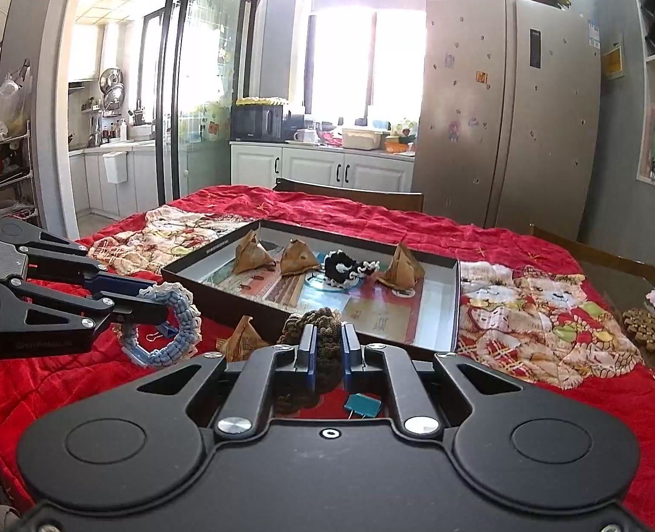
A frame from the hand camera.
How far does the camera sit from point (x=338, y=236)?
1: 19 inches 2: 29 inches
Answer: 1
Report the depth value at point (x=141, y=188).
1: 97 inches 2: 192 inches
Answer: 1
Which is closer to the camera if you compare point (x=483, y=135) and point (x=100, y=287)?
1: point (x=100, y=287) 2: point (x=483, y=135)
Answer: 1
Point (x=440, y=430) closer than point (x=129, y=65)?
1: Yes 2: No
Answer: 1
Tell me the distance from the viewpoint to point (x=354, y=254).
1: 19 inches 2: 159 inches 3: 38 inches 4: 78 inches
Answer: 1
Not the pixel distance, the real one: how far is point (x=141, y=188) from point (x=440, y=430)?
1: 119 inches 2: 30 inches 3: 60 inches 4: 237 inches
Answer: 1
